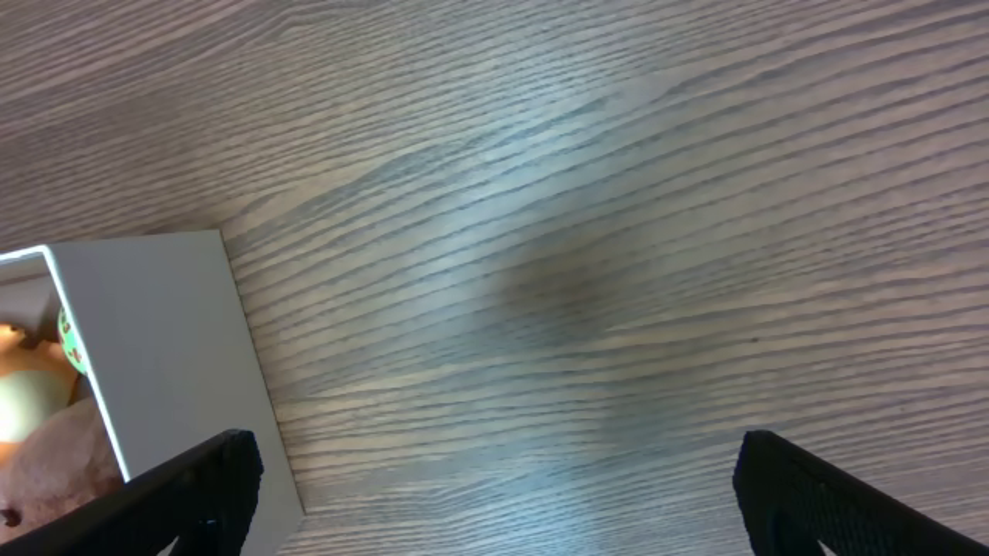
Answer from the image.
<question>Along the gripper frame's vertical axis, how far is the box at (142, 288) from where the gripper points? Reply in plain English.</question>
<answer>Go 1.1 inches down.</answer>
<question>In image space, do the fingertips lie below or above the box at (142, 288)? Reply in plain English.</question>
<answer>The fingertips appear below the box at (142, 288) in the image.</answer>
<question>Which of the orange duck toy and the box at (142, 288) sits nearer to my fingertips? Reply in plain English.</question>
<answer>That's the box.</answer>
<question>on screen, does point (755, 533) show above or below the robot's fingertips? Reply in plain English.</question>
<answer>In the image, point (755, 533) is below the robot's fingertips.</answer>
